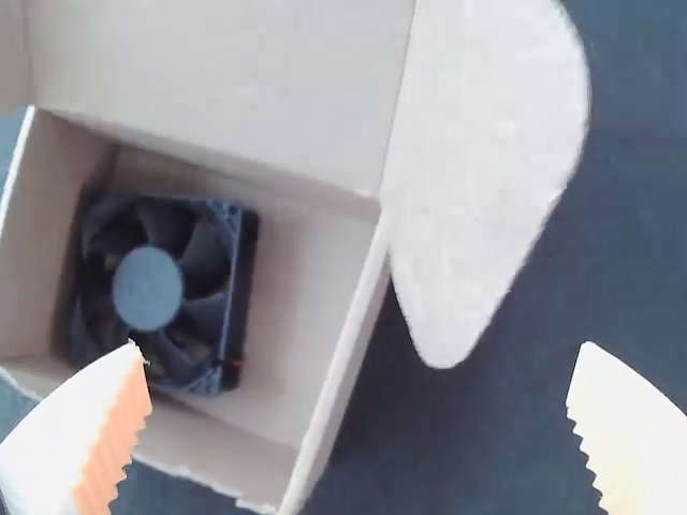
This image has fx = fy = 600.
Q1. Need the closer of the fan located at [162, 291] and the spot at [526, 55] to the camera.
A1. The spot at [526, 55]

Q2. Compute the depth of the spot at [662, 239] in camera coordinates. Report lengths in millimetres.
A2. ~279 millimetres

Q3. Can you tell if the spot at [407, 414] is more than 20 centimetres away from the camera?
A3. Yes

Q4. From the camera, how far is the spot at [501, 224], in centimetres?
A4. ~11.9 centimetres

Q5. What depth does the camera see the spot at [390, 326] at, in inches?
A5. ~11.6 inches

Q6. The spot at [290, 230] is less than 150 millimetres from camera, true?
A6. No

